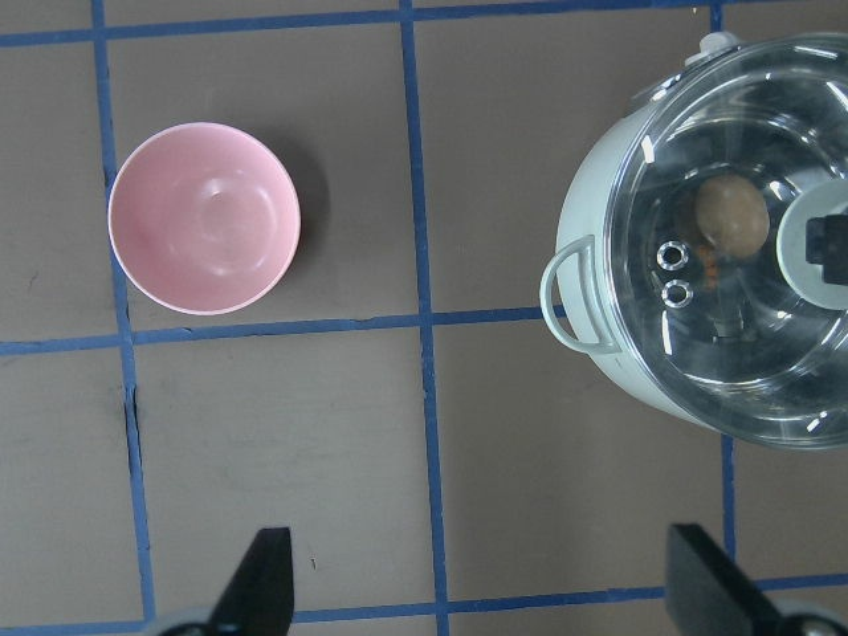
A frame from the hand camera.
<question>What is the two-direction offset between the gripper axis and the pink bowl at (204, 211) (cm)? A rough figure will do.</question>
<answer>left by 19 centimeters, up by 11 centimeters</answer>
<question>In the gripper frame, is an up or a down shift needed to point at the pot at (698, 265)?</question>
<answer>up</answer>
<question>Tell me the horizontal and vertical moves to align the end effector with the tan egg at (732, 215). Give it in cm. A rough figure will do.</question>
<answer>right by 19 centimeters, up by 10 centimeters</answer>
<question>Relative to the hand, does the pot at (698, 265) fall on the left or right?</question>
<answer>right</answer>
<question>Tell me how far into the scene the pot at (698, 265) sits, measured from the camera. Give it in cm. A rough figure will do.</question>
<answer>about 43 centimeters</answer>
